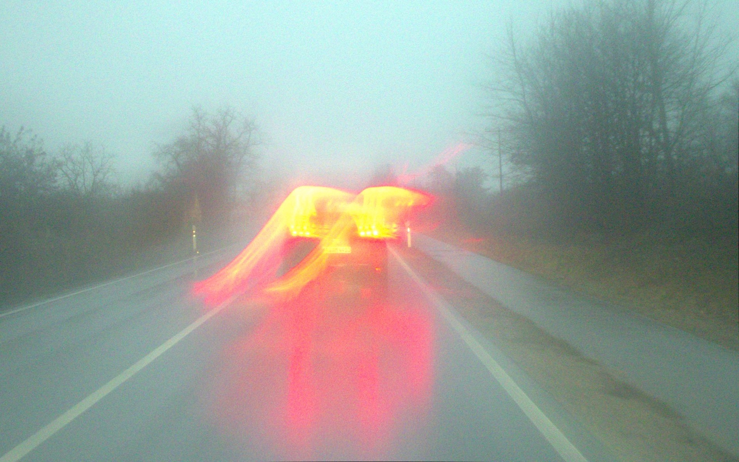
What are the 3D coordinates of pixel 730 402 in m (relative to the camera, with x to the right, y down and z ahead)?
(3.29, 1.58, 11.92)

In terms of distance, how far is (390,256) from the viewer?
20.8 meters

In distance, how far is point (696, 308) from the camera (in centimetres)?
2236

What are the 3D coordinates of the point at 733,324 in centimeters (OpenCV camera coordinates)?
(562, 149, 2023)

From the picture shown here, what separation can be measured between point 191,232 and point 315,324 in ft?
104

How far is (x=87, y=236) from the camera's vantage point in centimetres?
4483

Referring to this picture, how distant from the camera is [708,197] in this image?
146 ft

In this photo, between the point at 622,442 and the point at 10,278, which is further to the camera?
the point at 10,278

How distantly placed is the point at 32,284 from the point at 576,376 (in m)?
27.3

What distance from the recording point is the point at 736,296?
21.1m

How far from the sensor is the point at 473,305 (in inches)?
847

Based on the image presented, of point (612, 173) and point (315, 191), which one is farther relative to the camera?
point (612, 173)

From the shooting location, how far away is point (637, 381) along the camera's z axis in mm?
13150

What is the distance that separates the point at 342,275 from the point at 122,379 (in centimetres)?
943

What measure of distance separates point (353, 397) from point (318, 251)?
2345mm

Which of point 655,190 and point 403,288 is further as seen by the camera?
point 655,190

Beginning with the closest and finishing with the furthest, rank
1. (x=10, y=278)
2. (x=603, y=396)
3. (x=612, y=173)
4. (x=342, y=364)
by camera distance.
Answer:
1. (x=603, y=396)
2. (x=342, y=364)
3. (x=10, y=278)
4. (x=612, y=173)

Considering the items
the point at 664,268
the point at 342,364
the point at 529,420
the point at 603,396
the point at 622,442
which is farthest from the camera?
the point at 664,268

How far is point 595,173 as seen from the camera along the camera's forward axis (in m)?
57.7

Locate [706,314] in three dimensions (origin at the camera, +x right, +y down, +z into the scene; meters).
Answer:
(5.56, 1.43, 21.58)

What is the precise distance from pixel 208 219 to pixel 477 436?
43699 millimetres

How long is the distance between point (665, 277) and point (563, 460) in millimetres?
17643

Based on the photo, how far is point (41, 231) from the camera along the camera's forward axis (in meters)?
39.1
